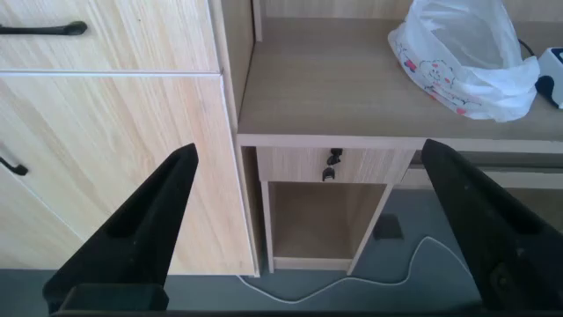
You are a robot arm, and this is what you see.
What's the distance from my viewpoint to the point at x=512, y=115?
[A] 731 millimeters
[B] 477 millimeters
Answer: B
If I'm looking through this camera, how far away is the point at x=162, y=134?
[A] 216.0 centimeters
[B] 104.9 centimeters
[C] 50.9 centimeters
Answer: C
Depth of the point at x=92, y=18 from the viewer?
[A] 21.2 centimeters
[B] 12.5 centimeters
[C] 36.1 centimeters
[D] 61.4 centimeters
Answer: C
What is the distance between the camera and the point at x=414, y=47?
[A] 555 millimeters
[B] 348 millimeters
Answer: A
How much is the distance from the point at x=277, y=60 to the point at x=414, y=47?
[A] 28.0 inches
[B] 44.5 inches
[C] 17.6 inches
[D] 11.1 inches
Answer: D
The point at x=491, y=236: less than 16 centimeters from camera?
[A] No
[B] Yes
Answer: B
